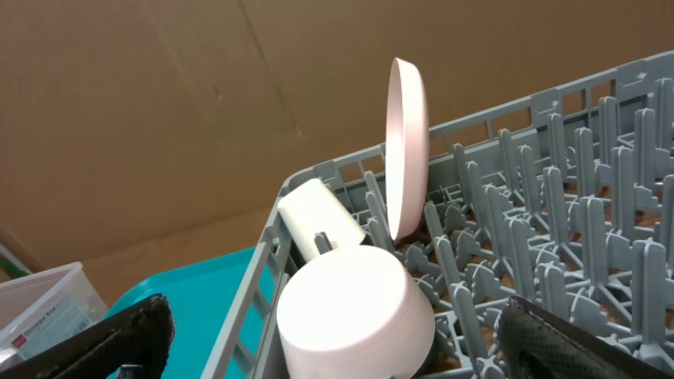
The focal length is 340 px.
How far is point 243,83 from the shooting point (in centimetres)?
57.3

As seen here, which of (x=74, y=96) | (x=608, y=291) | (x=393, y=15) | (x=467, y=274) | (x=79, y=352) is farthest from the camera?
(x=74, y=96)

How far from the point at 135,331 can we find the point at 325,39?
20.65 inches

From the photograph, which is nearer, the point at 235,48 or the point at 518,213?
the point at 518,213

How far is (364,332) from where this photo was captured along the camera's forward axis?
0.204 metres

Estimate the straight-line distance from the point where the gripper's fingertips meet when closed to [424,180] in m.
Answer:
0.202

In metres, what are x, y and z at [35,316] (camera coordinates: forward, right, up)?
(0.401, -0.353, -0.152)

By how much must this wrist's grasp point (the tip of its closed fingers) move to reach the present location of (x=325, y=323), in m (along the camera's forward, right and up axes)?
(0.124, -0.005, -0.052)

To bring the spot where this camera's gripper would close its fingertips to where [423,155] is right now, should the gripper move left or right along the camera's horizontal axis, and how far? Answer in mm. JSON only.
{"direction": "right", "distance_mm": 72}

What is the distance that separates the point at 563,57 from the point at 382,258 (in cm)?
47.5

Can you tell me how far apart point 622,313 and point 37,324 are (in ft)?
1.907

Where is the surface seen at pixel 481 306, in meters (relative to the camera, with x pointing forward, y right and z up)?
(0.281, 0.122, -0.098)

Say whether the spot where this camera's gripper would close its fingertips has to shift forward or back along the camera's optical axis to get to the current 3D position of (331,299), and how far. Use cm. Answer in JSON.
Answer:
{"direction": "forward", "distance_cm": 14.1}

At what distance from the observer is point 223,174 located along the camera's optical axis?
65.8cm

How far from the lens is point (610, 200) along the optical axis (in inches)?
12.89

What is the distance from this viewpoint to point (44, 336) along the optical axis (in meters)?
0.408

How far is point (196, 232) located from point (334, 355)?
58.6 centimetres

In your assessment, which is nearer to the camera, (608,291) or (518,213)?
(608,291)

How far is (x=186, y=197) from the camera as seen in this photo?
692mm

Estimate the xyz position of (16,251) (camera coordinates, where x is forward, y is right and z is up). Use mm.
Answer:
(831, -780, -154)

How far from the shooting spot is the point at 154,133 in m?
0.632

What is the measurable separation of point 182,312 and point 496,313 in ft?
1.290

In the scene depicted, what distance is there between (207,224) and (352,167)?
399 mm

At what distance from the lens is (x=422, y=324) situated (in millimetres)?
228

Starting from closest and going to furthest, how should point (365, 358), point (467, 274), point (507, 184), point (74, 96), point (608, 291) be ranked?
1. point (365, 358)
2. point (608, 291)
3. point (467, 274)
4. point (507, 184)
5. point (74, 96)

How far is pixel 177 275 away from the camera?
53.7 centimetres

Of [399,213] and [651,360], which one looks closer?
[651,360]
